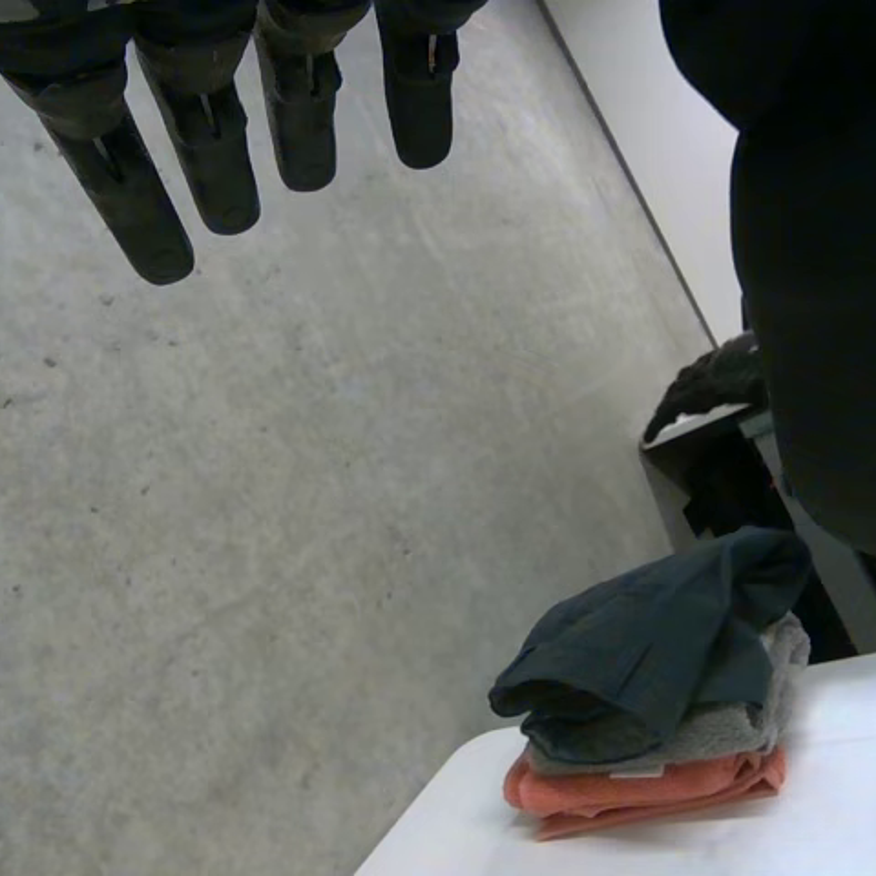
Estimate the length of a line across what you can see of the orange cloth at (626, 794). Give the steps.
Actual size ~ 22.1 cm
Edges: (506, 797), (776, 791)
Size in the image = sqrt((776 - 506)**2 + (797 - 791)**2) = 270 px
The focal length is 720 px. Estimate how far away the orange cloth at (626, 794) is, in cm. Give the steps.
Distance = focal length * actual size / size in the image = 720 * 22.1 / 270 = 58.9 cm
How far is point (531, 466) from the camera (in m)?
1.313
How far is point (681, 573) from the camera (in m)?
0.580
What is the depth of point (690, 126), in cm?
238.7
